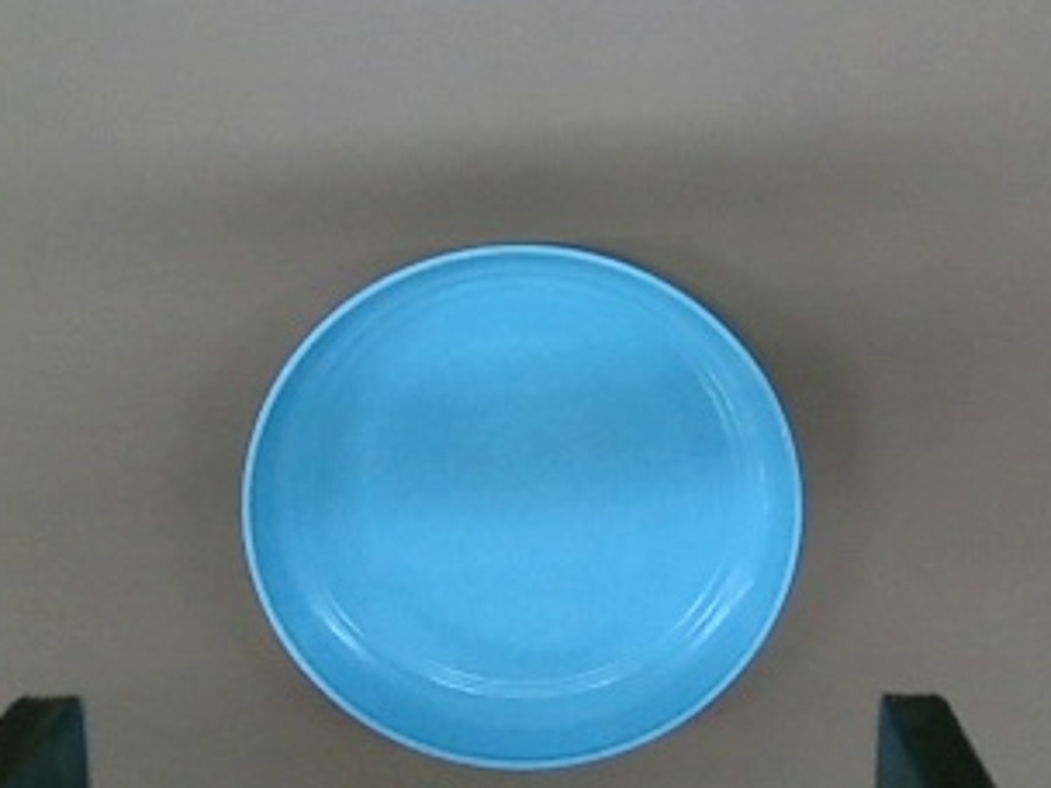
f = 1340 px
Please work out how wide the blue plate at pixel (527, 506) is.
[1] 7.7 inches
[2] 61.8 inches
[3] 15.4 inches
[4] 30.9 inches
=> 1
